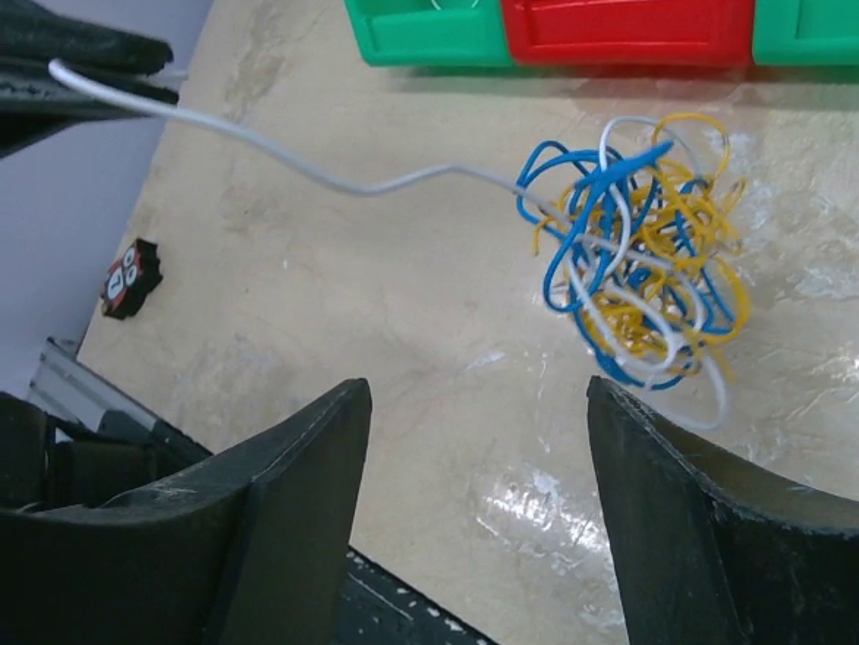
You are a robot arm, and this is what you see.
Say the red bin at (572, 13) is blown leftward. Does it drift toward the edge or the middle of the image?
Answer:
the middle
If the red bin at (572, 13) swapped spots with whatever lies at the centre of the frame, would the red bin at (572, 13) head right or left?
Answer:
left
